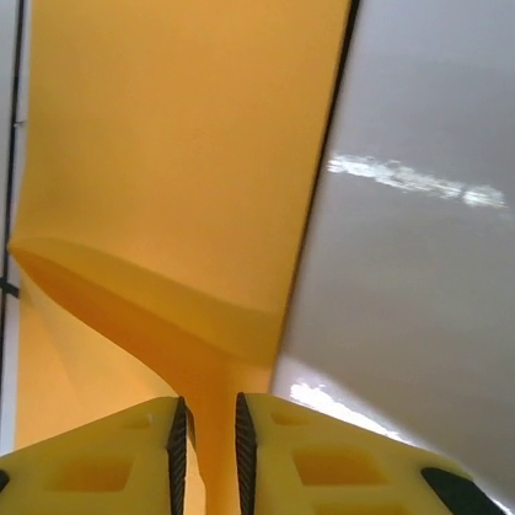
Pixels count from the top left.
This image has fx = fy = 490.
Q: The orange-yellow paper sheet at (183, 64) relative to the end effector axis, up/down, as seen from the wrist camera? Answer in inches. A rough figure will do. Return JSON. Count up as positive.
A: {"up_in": 2}
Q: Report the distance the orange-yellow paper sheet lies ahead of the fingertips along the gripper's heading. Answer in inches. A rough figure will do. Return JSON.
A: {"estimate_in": 2}
